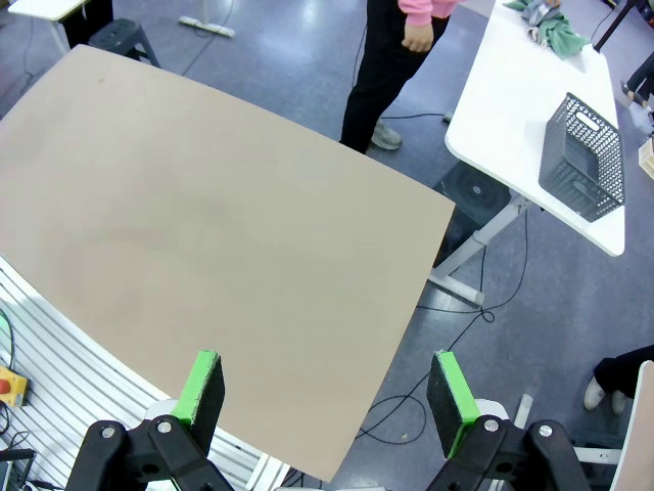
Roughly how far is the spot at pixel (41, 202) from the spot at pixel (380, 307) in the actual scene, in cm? 76.1
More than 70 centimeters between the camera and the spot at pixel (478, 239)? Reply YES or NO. YES
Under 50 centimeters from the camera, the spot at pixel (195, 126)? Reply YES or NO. NO
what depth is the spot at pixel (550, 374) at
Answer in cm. 154.7
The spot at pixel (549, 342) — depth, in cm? 160.8
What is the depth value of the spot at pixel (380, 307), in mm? 654
